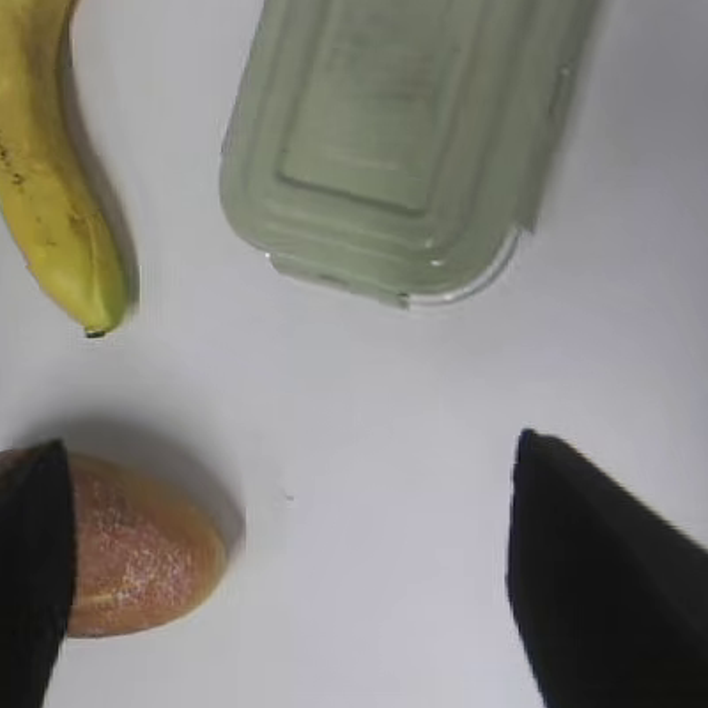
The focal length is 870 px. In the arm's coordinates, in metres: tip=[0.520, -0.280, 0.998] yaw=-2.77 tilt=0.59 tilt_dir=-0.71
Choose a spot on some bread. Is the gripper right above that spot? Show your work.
Bread: pixel (144, 553)
Going straight down, the gripper lands at: (452, 433)
Gap right in the image ≈ -0.103 m
Gap up in the image ≈ -0.039 m
Image right, in the arm's axes = (cos(yaw), sin(yaw)) = (cos(-2.77), sin(-2.77)) = (-0.932, -0.363)
Image up, in the arm's axes = (-sin(yaw), cos(yaw)) = (0.363, -0.932)
Move = gap right × image right + gap up × image up = -0.103 × (-0.932, -0.363) + (-0.039) × (0.363, -0.932) = (0.082, 0.074) m
Goal = tip + move = (0.520, -0.280) + (0.082, 0.074) = (0.602, -0.206) m
Length of the move = √(0.082² + 0.074²) = 0.110 m
Lined up (within 0.02 m)? 0.110 ≥ 0.02, so no
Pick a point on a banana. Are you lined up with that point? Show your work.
Banana: pixel (38, 138)
Going straight down, the gripper lands at: (452, 433)
Gap right in the image ≈ -0.162 m
Gap up in the image ≈ 0.120 m
Image right, in the arm's axes = (cos(yaw), sin(yaw)) = (cos(-2.77), sin(-2.77)) = (-0.932, -0.363)
Image up, in the arm's axes = (-sin(yaw), cos(yaw)) = (0.363, -0.932)
Move = gap right × image right + gap up × image up = -0.162 × (-0.932, -0.363) + 0.120 × (0.363, -0.932) = (0.195, -0.053) m
Goal = tip + move = (0.520, -0.280) + (0.195, -0.053) = (0.715, -0.333) m
Length of the move = √(0.195² + (-0.053)²) = 0.202 m
Lined up (within 0.02 m)? 0.202 ≥ 0.02, so no
